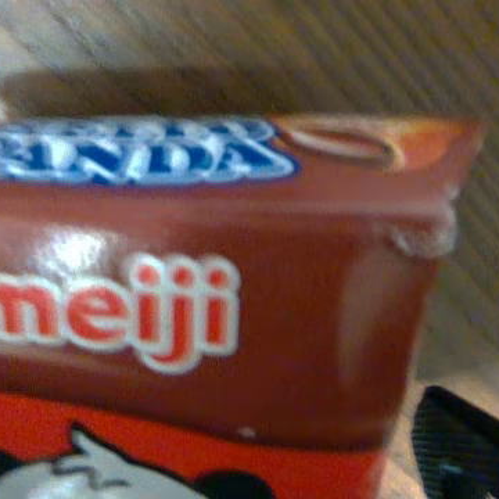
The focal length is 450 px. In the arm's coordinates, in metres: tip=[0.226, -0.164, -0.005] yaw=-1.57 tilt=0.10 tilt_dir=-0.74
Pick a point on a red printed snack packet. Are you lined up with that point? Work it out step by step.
Red printed snack packet: at (114, 293)
Where the gripper would land: (201, 382)
Gap right in the picture ≈ -0.010 m
Gap up in the picture ≈ 0.050 m
Picture right, in the arm's axes = (cos(yaw), sin(yaw)) = (cos(-1.57), sin(-1.57)) = (0.001, -1.000)
Picture up, in the arm's axes = (-sin(yaw), cos(yaw)) = (1.000, 0.001)
Move = gap right * picture right + gap up * picture up = -0.010 * (0.001, -1.000) + 0.050 * (1.000, 0.001) = (0.050, 0.010) m
Target = tip + move = (0.226, -0.164) + (0.050, 0.010) = (0.276, -0.154) m
Length of the move = sqrt(0.050^2 + 0.010^2) = 0.051 m
Lined up (within 0.02 m)? 0.051 >= 0.02, so no
